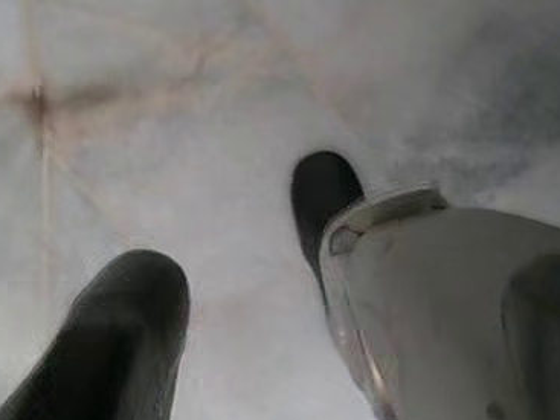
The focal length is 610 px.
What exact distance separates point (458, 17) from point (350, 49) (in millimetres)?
106

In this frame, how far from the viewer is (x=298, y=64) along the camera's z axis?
1.910 ft

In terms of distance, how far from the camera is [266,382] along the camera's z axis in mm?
594

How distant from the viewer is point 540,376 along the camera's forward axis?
0.09 meters

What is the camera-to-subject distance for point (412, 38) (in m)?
0.58

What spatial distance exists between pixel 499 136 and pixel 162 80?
32.4 cm

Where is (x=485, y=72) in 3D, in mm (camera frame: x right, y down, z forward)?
(196, -129, 580)

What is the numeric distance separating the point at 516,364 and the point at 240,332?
0.51 meters

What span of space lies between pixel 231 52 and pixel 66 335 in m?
0.54

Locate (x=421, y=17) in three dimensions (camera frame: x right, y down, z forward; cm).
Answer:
(13.3, -17.8, 57.9)

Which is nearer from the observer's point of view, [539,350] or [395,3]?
[539,350]

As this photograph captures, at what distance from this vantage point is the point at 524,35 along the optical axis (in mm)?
579

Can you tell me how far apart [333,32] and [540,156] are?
0.758 ft

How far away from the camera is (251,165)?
1.925ft

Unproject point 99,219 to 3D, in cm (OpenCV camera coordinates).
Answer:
(-17.2, 1.0, 59.3)

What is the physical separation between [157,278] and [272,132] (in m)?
0.50

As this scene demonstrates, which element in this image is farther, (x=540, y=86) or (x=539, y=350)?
(x=540, y=86)

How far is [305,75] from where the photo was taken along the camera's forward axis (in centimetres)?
58.3

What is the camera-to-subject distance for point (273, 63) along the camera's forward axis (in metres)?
0.58

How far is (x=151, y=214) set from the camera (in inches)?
23.26
